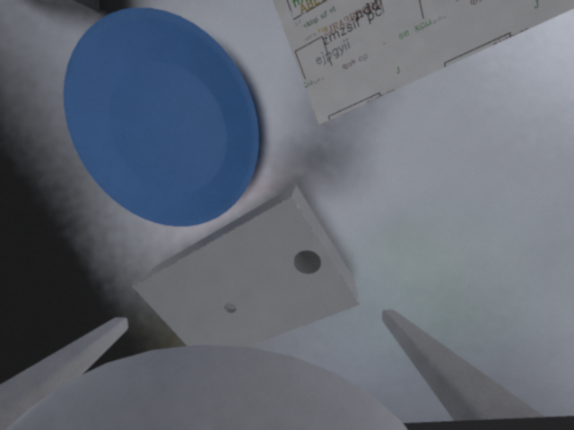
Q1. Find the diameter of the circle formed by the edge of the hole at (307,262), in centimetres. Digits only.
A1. 2

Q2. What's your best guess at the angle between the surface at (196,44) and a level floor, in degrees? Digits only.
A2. 24

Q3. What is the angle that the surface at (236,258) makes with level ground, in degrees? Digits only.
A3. 0

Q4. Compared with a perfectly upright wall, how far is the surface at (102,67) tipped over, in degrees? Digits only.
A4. 68

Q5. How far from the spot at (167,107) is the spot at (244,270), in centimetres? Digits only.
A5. 12

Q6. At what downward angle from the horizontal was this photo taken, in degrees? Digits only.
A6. 68

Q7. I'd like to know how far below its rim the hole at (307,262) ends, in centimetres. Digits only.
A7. 2

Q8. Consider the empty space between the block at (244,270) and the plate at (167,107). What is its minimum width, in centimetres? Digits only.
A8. 1

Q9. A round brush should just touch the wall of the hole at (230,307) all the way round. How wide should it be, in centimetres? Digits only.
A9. 1

